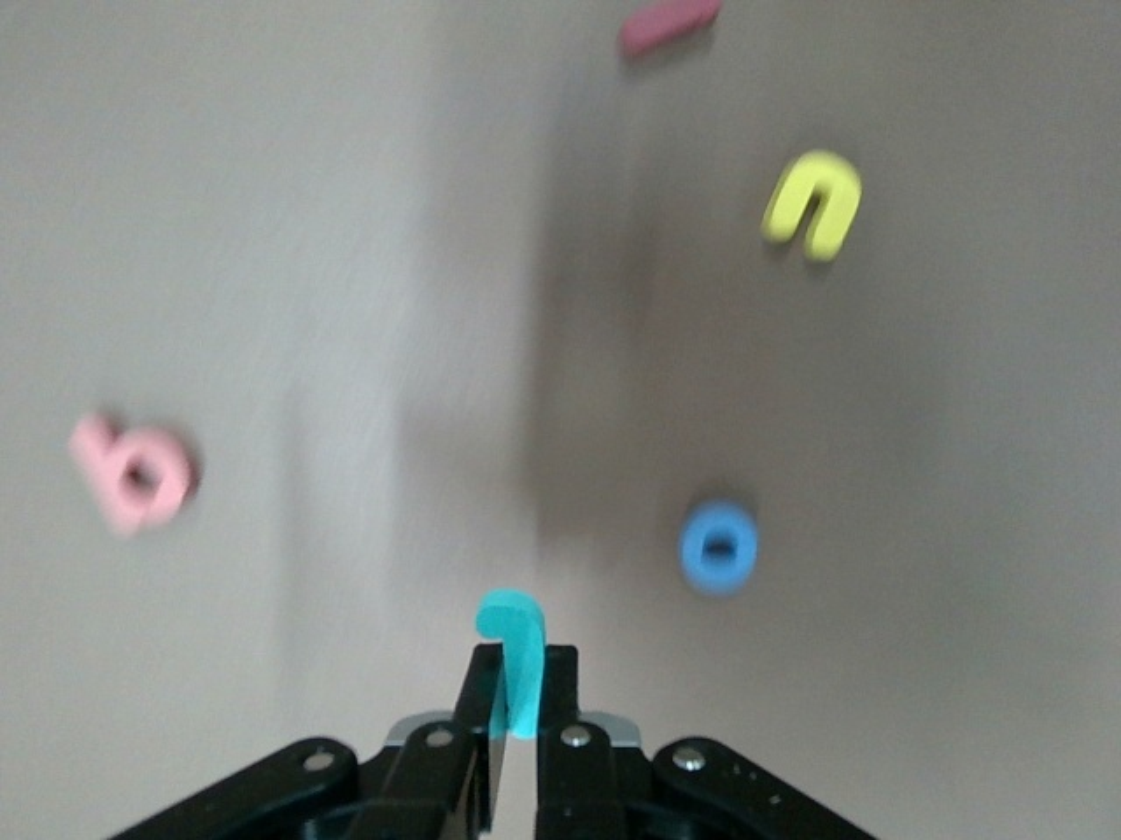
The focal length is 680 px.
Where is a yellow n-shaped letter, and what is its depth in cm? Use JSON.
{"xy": [827, 175], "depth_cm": 19.3}
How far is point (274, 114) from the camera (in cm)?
18.5
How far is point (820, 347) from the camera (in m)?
0.210
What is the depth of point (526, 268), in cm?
19.9
